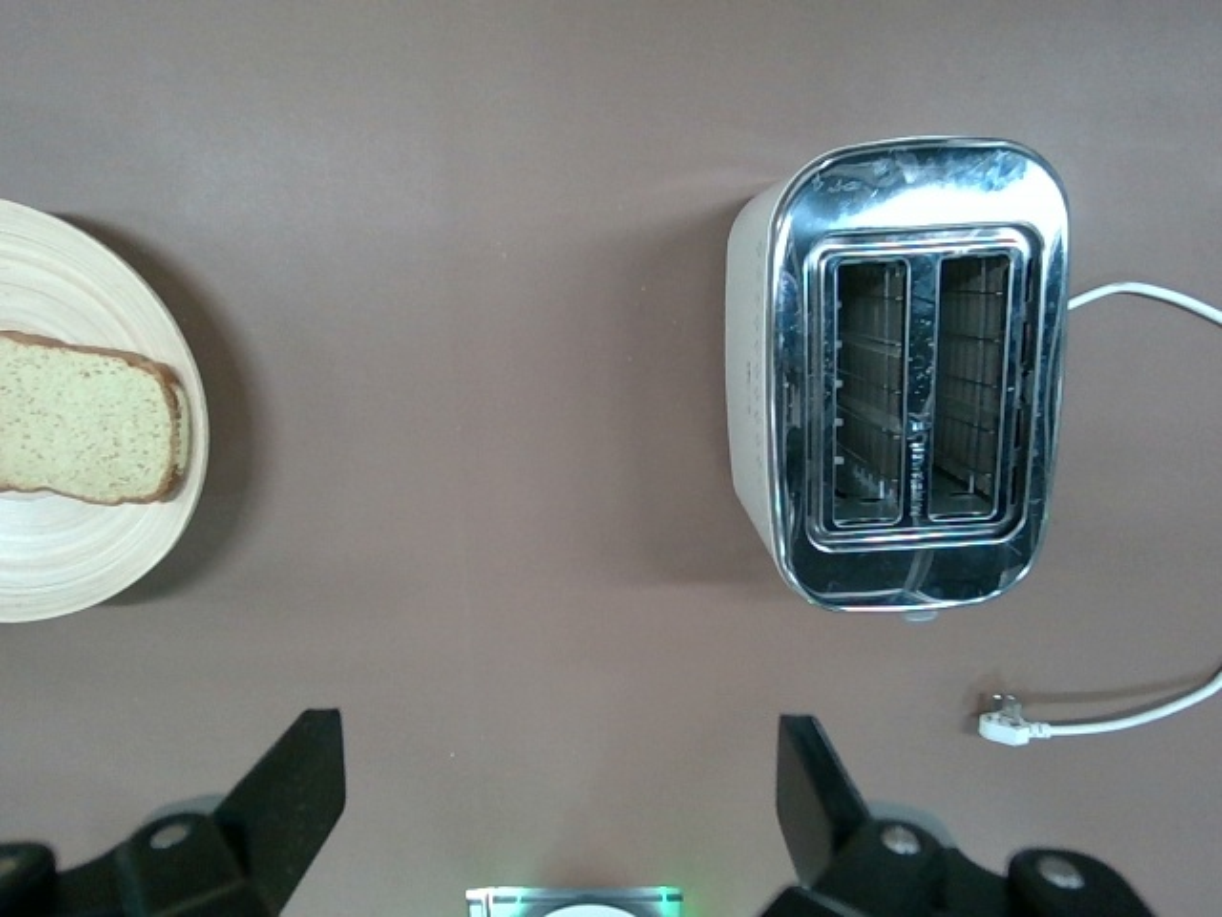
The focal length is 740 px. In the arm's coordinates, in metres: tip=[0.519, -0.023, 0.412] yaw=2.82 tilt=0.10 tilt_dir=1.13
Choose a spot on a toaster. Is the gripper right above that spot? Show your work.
Toaster: at (898, 373)
Going straight down, the gripper lands at: (602, 425)
Error right in the picture ≈ 0.160 m
Error up in the picture ≈ 0.053 m
Picture right, in the arm's axes = (cos(yaw), sin(yaw)) = (cos(2.82), sin(2.82)) = (-0.949, 0.316)
Picture up, in the arm's axes = (-sin(yaw), cos(yaw)) = (-0.316, -0.949)
Move = error right · picture right + error up · picture up = 0.160 · (-0.949, 0.316) + 0.053 · (-0.316, -0.949) = (-0.169, 0.000) m
Goal = tip + move = (0.519, -0.023) + (-0.169, 0.000) = (0.350, -0.023) m
Length of the move = √((-0.169)² + 0.000²) = 0.169 m
Lined up (within 0.02 m)? 0.169 ≥ 0.02, so no
